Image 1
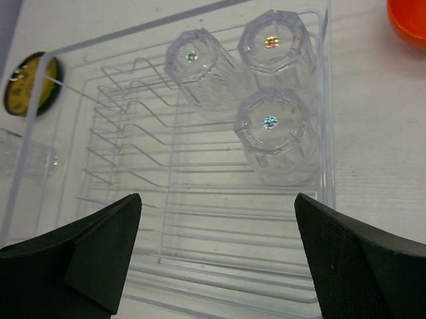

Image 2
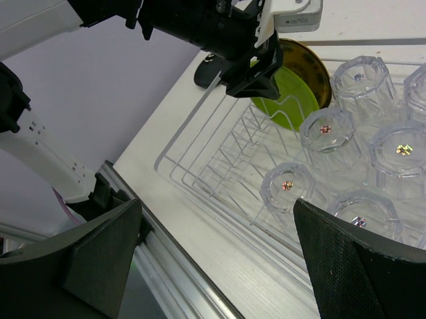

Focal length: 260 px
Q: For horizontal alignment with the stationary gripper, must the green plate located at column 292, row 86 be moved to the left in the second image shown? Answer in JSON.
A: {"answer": true}
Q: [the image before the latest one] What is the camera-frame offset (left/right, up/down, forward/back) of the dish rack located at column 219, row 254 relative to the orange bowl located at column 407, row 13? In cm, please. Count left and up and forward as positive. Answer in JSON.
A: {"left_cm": 20.1, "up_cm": -27.6, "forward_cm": 5.1}
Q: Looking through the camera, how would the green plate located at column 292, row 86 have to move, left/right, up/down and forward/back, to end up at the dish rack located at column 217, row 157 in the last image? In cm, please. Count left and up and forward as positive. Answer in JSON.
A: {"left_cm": 11.2, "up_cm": -10.5, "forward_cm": 16.7}
